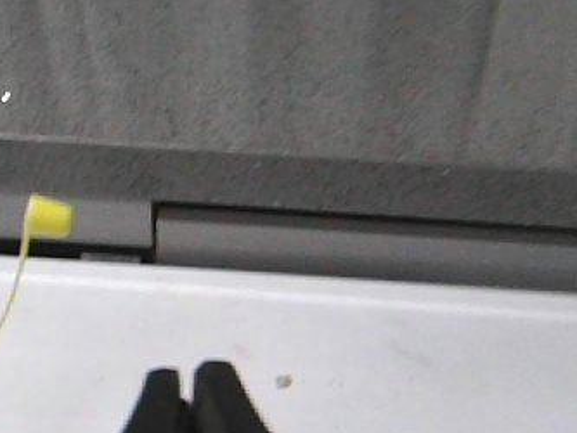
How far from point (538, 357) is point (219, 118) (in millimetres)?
225

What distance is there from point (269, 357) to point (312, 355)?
2.4 cm

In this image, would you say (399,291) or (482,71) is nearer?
(399,291)

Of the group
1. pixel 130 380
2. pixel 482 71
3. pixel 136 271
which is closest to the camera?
pixel 130 380

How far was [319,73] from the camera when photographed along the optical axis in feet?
1.862

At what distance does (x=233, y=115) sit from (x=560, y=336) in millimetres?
228

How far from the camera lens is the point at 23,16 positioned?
24.21 inches

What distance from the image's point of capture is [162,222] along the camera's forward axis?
20.89 inches

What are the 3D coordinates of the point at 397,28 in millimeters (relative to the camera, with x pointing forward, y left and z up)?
(636, -79, 138)

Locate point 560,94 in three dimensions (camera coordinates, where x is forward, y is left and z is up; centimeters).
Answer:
(56.2, -16.9, 7.7)

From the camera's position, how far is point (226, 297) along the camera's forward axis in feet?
1.705

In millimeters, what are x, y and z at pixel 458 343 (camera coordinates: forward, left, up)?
(503, -95, -72)

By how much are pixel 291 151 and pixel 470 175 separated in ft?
0.324

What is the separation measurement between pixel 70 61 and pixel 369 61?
203 millimetres

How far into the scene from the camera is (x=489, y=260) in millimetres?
546

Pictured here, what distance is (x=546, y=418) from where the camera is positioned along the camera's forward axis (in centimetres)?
46.4

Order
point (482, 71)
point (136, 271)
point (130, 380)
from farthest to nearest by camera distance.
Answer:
point (482, 71) → point (136, 271) → point (130, 380)

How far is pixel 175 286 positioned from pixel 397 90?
187 millimetres

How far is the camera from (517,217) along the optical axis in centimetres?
50.3

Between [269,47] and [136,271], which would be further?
[269,47]

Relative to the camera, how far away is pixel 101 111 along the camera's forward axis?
503mm

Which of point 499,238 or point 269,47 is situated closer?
point 499,238

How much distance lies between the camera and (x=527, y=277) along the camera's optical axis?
55.3cm
